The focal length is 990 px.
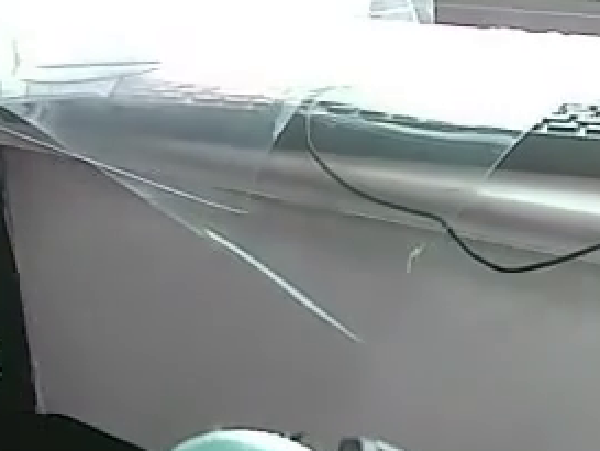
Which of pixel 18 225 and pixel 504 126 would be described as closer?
pixel 504 126

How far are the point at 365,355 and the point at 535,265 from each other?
145 millimetres

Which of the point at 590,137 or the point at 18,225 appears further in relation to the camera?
the point at 18,225

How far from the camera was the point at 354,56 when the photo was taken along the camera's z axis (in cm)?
62.7

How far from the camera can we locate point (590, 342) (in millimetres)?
469

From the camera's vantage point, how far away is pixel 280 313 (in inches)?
23.13

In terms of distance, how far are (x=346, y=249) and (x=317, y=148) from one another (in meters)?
0.057

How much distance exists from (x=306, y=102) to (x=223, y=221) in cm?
8.4

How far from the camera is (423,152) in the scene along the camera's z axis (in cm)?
50.8

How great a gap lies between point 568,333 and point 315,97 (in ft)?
0.614

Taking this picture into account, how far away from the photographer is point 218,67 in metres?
0.603

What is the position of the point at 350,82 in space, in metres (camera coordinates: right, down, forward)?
(0.029, -0.081, 0.575)

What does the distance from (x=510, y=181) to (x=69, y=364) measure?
38.1cm

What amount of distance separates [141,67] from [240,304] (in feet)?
0.496

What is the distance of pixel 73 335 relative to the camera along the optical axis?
2.343 ft

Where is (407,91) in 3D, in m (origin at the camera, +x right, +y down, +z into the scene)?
(0.060, -0.075, 0.556)

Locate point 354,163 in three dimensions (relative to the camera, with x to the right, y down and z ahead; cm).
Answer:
(2.9, -3.2, 52.1)

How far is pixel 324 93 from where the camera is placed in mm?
555

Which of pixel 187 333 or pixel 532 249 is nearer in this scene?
pixel 532 249

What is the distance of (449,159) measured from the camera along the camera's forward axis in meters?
0.503

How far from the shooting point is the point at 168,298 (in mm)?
643
